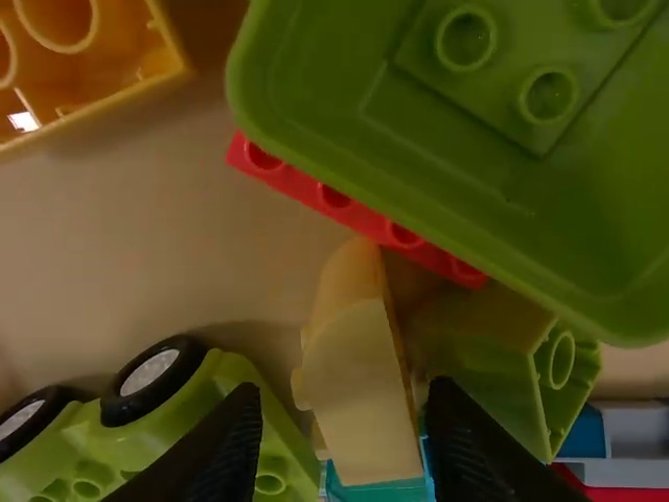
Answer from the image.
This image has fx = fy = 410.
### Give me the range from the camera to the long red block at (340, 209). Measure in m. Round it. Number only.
0.08

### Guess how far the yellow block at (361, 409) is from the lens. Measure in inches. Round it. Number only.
3

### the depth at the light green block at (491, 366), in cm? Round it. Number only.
8

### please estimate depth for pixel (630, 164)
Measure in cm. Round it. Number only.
6

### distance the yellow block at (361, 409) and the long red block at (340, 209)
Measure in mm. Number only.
42

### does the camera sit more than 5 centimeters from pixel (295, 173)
yes

